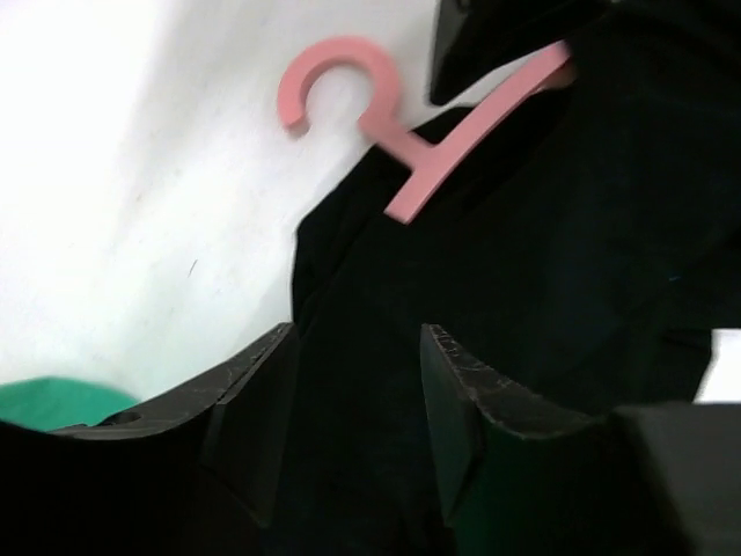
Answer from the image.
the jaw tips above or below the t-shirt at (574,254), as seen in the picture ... Below.
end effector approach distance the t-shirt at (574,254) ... 76 millimeters.
